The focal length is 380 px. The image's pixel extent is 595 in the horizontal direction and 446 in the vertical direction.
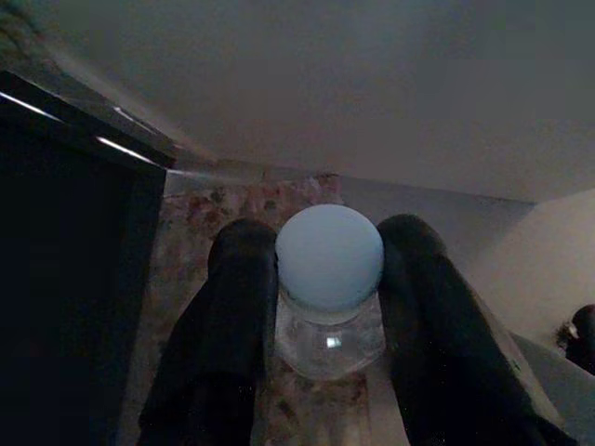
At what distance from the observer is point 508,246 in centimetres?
63.1

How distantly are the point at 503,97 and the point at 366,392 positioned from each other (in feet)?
1.737

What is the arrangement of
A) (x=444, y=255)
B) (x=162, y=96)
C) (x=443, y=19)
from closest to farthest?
1. (x=444, y=255)
2. (x=443, y=19)
3. (x=162, y=96)

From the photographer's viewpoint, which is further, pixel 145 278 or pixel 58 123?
pixel 145 278

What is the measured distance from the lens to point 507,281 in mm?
628

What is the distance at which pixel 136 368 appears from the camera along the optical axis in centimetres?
72.1

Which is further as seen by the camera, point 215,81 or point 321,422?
point 321,422

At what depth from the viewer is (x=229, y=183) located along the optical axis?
2.384ft

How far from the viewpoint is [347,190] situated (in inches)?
27.15

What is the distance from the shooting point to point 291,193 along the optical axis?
70.4cm

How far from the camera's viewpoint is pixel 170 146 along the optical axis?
670 mm

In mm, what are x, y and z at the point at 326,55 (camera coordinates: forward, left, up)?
(252, -17, 111)

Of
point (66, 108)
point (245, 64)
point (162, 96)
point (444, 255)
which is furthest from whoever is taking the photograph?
point (66, 108)

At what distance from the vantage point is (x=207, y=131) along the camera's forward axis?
0.525m

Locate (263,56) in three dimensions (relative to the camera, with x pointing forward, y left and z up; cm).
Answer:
(27.0, 2.7, 11.9)

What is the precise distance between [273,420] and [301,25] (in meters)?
0.635

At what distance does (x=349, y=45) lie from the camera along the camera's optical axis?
9.30 inches

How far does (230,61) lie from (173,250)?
51.5 cm

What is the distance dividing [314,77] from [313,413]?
0.566 m

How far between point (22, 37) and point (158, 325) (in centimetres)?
55.0

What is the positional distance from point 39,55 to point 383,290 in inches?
14.86

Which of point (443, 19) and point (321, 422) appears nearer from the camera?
point (443, 19)

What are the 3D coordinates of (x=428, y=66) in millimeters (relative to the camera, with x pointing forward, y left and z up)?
(242, -82, 100)
